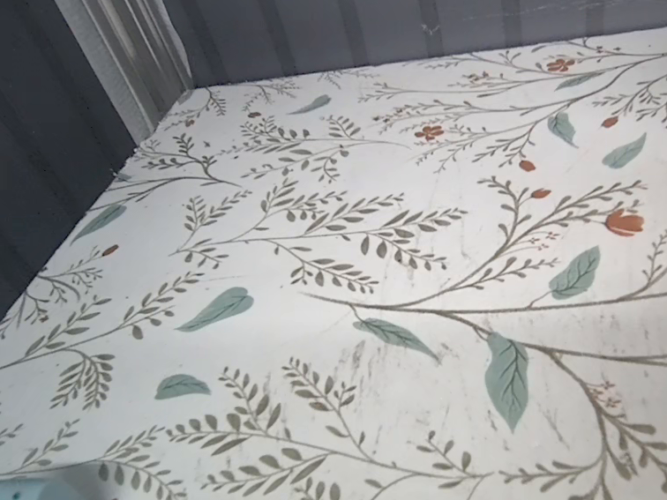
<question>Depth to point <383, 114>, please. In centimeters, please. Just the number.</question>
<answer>35.5</answer>
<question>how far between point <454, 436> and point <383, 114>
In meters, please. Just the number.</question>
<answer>0.216</answer>
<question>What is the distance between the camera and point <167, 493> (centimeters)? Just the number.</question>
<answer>20.2</answer>
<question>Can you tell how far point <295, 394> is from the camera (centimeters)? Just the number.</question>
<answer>21.6</answer>
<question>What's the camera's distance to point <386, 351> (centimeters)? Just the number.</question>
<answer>21.7</answer>
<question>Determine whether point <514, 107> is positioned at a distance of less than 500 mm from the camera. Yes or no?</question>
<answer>yes</answer>
